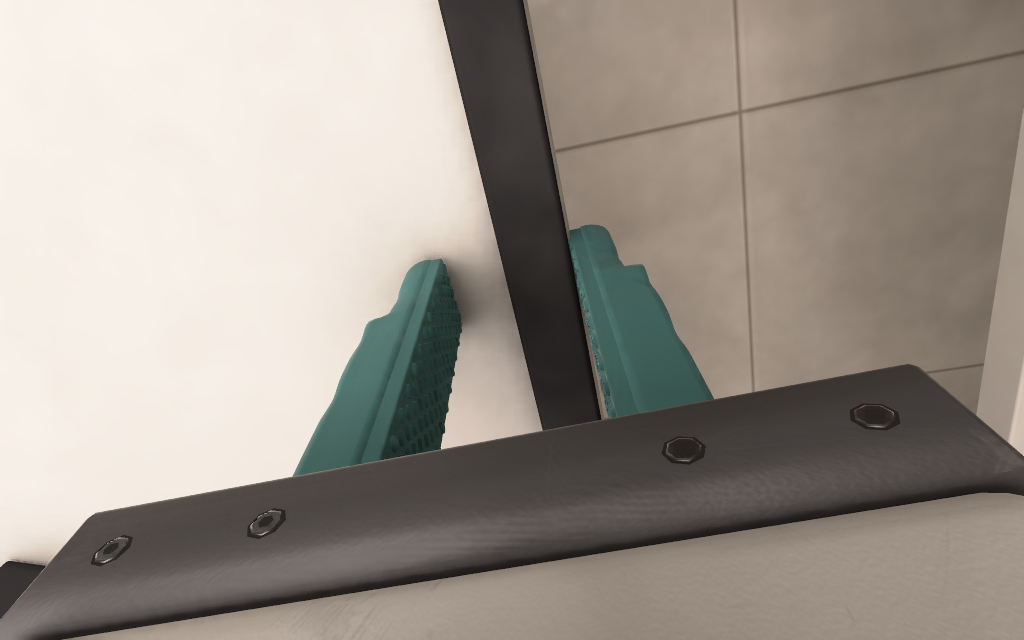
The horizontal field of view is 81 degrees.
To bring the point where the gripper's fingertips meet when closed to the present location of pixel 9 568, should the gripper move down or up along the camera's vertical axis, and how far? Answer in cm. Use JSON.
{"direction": "down", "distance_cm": 11.7}

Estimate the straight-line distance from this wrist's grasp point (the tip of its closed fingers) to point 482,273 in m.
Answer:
0.010

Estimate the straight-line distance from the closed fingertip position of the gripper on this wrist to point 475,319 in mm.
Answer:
18

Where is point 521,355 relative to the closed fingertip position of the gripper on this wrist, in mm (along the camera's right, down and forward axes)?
(3, 24, 11)

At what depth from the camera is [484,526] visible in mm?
64

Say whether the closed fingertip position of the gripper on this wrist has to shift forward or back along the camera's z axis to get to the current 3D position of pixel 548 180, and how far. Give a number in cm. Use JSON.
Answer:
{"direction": "back", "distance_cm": 2.4}

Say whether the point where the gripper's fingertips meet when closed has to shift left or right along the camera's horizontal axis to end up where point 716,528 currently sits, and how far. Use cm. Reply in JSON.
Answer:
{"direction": "right", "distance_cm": 2.0}

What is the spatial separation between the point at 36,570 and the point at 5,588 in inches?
0.44

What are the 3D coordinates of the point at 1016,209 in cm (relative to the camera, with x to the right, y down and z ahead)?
(29.1, -6.4, 34.5)

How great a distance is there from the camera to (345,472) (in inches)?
3.08

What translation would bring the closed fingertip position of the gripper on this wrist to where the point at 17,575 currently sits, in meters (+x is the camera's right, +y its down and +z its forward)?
(-0.207, 0.119, 0.064)

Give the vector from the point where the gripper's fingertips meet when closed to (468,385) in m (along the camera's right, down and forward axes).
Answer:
(-0.015, 0.035, 0.018)

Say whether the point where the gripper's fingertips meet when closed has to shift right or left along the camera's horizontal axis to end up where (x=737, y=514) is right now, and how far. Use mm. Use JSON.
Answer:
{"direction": "right", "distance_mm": 21}

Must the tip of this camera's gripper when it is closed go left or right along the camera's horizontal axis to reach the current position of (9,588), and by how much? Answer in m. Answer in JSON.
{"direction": "left", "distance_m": 0.206}

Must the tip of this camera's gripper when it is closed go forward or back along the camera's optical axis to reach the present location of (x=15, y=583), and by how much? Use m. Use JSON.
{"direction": "forward", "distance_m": 0.061}

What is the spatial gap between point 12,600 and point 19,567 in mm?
17

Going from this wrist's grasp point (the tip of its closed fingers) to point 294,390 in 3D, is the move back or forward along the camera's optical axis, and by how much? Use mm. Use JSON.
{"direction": "forward", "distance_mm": 23}

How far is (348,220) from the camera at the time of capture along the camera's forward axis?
0.178 meters

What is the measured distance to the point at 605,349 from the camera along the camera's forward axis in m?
0.112
